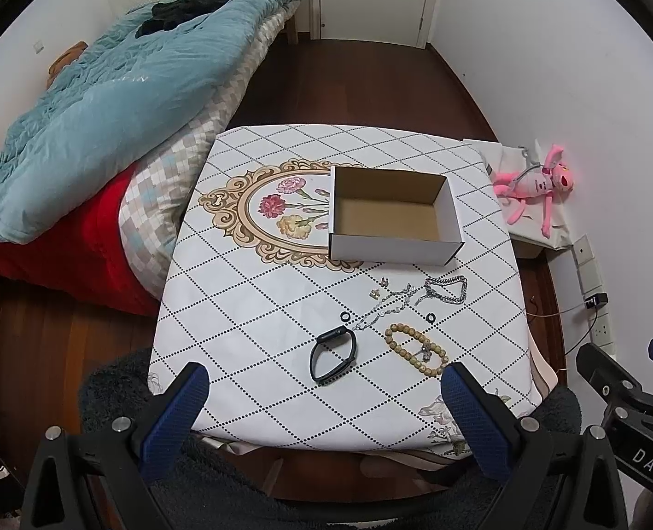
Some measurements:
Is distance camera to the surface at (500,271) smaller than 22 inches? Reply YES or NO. YES
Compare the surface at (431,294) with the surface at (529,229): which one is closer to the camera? the surface at (431,294)
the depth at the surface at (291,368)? 13.5 inches
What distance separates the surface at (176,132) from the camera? 20.2 inches
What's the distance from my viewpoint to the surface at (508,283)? 15.5 inches
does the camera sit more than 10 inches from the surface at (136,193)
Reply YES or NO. YES
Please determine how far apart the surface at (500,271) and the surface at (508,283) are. 0.9 inches
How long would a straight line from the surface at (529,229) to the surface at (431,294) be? 25.3 inches
